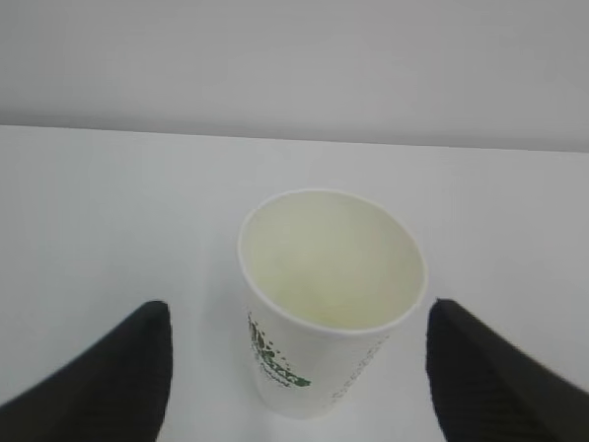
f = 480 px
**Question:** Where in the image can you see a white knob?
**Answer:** I'd need a view that shows the white knob, and this one doesn't.

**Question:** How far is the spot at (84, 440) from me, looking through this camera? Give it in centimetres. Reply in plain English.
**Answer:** Close to 8 cm.

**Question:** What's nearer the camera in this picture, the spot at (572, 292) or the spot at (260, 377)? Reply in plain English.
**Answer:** the spot at (260, 377)

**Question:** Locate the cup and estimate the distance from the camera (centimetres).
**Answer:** (326, 315), 30 cm

